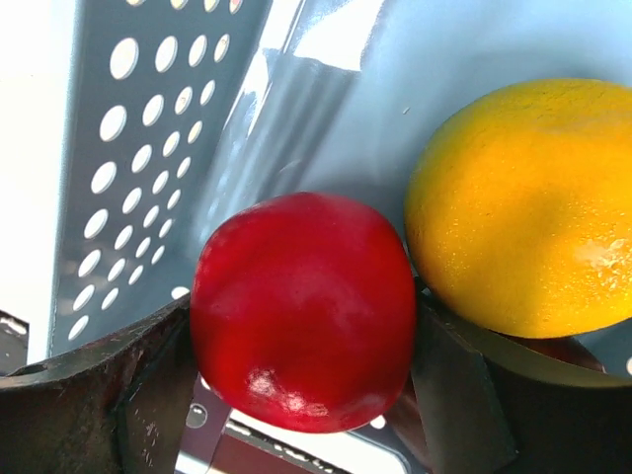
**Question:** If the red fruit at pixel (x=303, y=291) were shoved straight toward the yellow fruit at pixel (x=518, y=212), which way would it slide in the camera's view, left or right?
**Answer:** Right.

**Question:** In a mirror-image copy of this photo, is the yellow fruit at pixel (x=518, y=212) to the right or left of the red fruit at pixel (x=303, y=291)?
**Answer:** Left.

